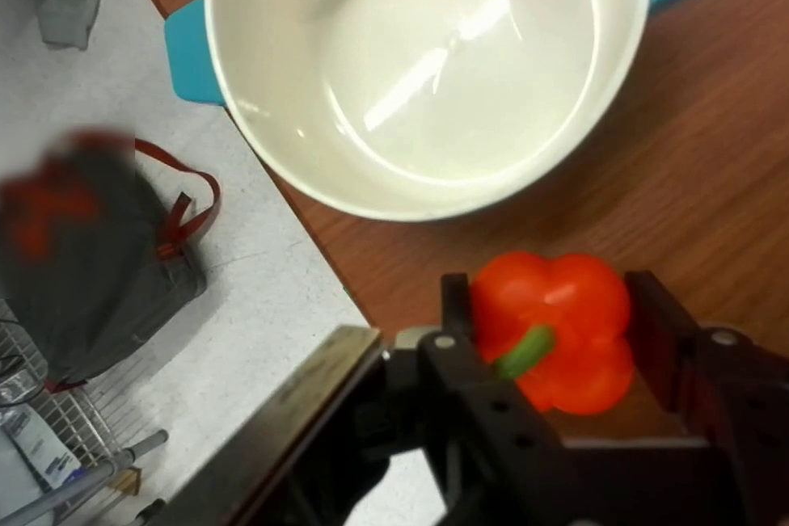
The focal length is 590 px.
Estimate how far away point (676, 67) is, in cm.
19.8
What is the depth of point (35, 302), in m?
0.943
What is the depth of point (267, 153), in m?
0.174
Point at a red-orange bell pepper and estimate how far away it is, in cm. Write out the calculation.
Pixel: (550, 303)
Opposite edges: (548, 260), (555, 406)
Span in the image = sqrt((555 - 548)^2 + (406 - 260)^2) = 146 px
Physical span ≈ 3.9 cm
Distance from the camera = focal length * physical span / span in the image = 590 * 3.9 / 146 = 15.8 cm
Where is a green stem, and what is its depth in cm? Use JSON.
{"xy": [536, 343], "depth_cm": 15.0}
